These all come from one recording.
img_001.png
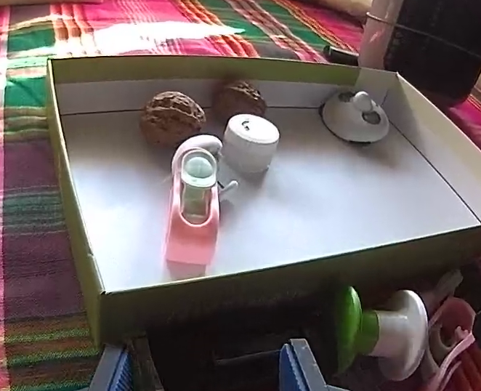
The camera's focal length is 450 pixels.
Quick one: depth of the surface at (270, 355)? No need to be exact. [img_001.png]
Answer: 14 centimetres
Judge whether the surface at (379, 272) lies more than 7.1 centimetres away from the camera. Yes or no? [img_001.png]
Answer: Yes
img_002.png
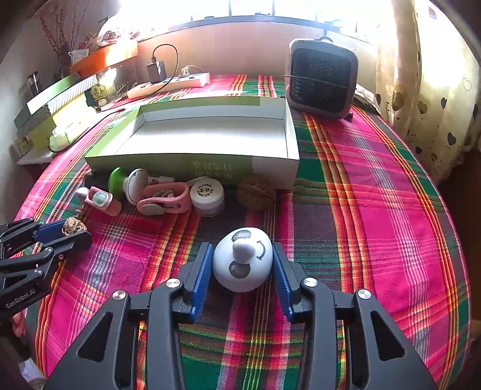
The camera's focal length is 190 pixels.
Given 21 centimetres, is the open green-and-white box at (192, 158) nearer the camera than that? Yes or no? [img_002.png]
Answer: Yes
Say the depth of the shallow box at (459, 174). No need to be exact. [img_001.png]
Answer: 27 centimetres
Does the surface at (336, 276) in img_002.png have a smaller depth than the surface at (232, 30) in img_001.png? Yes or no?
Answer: Yes
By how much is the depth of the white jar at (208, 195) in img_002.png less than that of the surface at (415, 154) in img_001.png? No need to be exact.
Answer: 15 centimetres
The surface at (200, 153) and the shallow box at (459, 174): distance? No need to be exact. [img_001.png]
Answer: 18 centimetres
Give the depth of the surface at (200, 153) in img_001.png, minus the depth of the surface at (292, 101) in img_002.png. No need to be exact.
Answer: -8 centimetres
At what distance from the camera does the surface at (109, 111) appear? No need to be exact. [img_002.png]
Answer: 38 centimetres
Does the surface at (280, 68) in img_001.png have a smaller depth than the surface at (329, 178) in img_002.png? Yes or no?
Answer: No
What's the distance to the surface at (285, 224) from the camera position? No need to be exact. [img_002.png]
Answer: 14 centimetres
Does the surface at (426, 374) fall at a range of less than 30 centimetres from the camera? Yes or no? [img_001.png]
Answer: Yes
